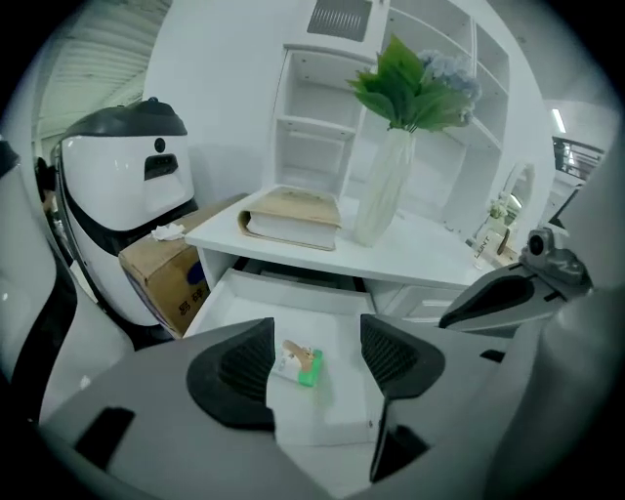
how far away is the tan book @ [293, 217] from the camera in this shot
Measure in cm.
21.2
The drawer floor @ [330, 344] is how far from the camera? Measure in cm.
29.0
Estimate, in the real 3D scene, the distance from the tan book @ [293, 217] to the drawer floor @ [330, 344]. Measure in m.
0.276
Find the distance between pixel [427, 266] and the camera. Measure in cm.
25.8
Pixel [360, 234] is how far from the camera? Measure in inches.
10.6
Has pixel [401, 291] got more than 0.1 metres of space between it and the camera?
Yes.
